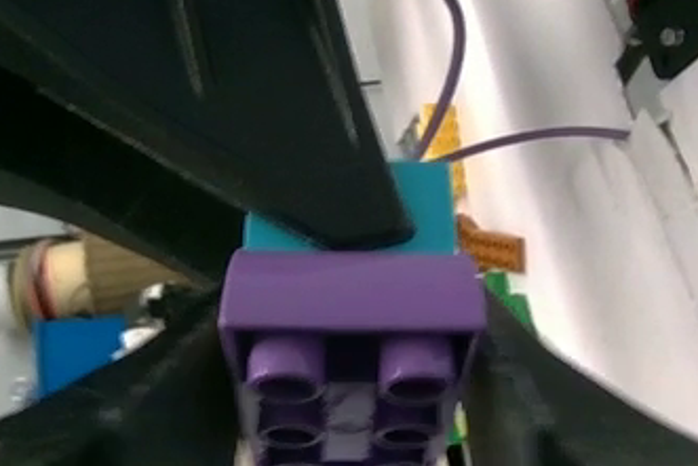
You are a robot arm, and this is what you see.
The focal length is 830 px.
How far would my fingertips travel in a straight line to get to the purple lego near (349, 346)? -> Something like 3.6 centimetres.
